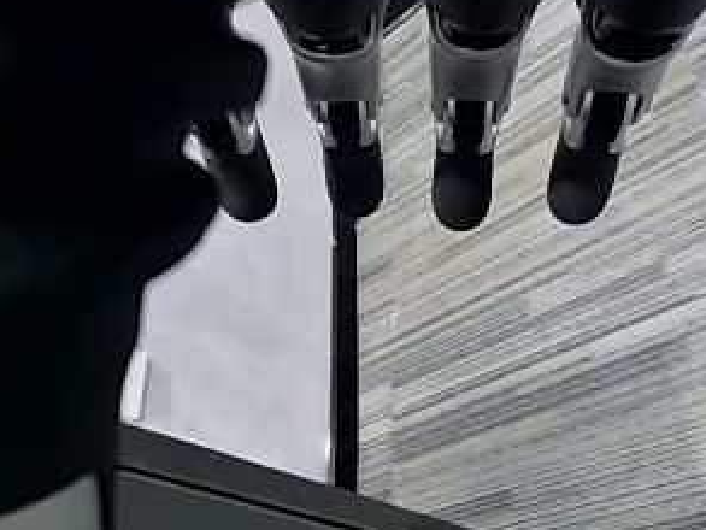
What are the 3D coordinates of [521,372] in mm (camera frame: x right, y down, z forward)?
(195, 123, 857)

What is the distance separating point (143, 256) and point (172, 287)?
34.14 inches

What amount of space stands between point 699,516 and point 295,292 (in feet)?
1.98

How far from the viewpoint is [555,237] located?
2.968ft

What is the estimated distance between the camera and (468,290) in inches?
38.72

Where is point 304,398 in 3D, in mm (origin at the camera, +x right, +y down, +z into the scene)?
(-62, 173, 976)

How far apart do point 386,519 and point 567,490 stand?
1.523 feet

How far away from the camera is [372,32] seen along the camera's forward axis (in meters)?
0.14

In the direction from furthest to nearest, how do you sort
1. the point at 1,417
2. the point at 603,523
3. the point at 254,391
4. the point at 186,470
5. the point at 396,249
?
the point at 396,249
the point at 254,391
the point at 603,523
the point at 186,470
the point at 1,417

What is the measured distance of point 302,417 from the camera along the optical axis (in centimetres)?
95.4

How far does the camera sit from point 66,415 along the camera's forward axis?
2.67 inches

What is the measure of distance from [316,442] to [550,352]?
31.9 centimetres

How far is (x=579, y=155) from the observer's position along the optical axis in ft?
0.50

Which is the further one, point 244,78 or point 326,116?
point 326,116

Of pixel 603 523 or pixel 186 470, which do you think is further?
pixel 603 523

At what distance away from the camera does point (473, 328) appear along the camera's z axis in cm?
94.6

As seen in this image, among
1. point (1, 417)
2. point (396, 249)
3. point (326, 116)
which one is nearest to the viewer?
point (1, 417)

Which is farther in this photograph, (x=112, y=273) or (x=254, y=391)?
(x=254, y=391)

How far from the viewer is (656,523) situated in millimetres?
656

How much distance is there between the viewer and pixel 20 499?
0.07 meters

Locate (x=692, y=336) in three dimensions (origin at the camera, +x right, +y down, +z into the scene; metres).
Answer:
(0.328, 0.068, 0.713)

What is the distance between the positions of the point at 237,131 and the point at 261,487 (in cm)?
19.6

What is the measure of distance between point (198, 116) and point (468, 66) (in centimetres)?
7.8
